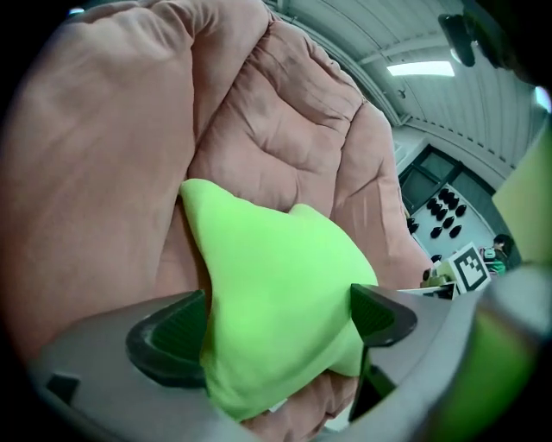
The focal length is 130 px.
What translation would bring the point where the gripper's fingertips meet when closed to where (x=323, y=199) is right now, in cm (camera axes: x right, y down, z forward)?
(11.2, -11.2, 22.4)

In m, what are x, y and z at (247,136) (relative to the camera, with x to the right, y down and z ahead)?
(-0.058, -0.160, 0.215)

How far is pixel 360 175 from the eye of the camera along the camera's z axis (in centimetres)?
32.0

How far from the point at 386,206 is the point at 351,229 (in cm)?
10.9

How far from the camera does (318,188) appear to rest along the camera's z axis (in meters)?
0.324

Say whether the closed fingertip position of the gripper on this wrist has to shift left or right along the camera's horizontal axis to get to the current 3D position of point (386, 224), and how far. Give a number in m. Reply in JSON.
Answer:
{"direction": "right", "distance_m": 0.250}

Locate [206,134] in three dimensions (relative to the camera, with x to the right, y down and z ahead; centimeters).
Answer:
(-11.9, -14.6, 17.6)

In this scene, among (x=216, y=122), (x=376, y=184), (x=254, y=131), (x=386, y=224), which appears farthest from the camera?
(x=376, y=184)

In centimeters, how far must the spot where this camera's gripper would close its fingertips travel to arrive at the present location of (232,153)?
21.5

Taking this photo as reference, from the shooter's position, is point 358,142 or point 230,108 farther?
point 358,142

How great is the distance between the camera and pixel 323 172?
323 millimetres

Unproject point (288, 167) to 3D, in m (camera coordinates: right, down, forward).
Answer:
(0.025, -0.135, 0.306)

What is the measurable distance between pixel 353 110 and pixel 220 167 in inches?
16.93

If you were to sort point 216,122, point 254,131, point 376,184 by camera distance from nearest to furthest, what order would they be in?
1. point 216,122
2. point 254,131
3. point 376,184

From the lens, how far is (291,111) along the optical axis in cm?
25.9

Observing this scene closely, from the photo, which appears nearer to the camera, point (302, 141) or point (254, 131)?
point (254, 131)

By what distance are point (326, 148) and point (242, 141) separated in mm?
223

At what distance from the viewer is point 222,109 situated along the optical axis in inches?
6.77

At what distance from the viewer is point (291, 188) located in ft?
0.981

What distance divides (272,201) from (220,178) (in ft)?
0.396

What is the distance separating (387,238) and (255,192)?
313mm

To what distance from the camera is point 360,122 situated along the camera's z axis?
316 mm

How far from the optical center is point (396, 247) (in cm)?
23.3

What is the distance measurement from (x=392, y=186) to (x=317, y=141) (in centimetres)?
24.6

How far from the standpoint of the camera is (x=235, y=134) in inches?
7.87

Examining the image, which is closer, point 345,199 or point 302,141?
point 302,141
